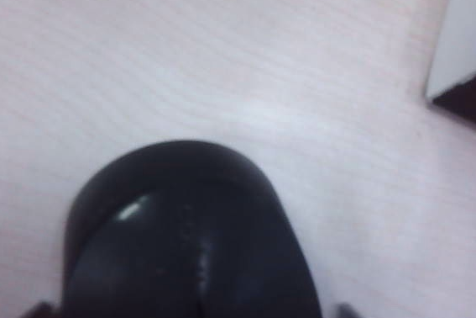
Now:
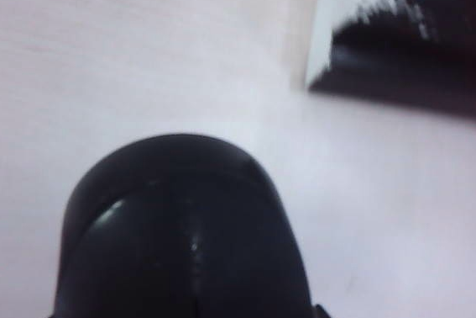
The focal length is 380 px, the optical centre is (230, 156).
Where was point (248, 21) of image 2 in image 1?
[365, 1]
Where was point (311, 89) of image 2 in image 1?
[433, 102]
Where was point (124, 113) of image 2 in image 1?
[190, 77]
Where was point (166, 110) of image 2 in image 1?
[245, 86]
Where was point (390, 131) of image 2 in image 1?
out of view
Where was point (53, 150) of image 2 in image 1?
[83, 104]
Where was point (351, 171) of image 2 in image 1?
[461, 216]
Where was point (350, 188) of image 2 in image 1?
[457, 238]
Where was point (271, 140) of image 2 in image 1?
[370, 155]
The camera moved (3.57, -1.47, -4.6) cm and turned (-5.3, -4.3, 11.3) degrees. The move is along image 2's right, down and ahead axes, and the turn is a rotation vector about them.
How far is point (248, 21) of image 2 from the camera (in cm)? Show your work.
In image 1: (365, 1)
Lens distortion: small
Corrected for the turn = (365, 1) rotated by (5.3, 4.3, -11.3) degrees = (366, -75)
Shift in x = 366 - 248 = 118 px
Pixels from centre = 366 - 230 = 136 px
Depth = (focal length × move right - pixels from centre × move ahead) / shift = (380 × 3.57 - 136 × (-4.6)) / 118 = (1356.6 - (-625.6)) / 118 = 1982.2 / 118 = 16.8 cm
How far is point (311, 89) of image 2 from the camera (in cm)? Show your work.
In image 1: (433, 102)
Lens distortion: small
Corrected for the turn = (433, 102) rotated by (5.3, 4.3, -11.3) degrees = (457, 18)
Shift in x = 457 - 311 = 146 px
Pixels from centre = 457 - 230 = 227 px
Depth = (focal length × move right - pixels from centre × move ahead) / shift = (380 × 3.57 - 227 × (-4.6)) / 146 = (1356.6 - (-1044.2)) / 146 = 2400.8 / 146 = 16.4 cm
